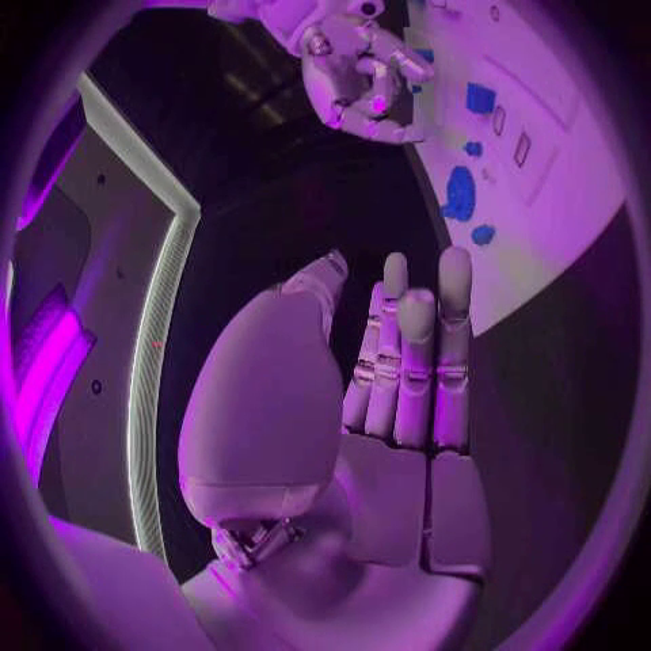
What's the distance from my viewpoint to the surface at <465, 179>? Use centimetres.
16.7 centimetres
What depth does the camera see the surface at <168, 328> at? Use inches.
45.3 inches
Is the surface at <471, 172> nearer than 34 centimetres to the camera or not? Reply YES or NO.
YES
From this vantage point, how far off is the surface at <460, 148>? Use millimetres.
158 millimetres
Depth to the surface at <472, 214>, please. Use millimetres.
177 millimetres
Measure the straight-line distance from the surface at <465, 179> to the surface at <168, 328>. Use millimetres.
1772 millimetres
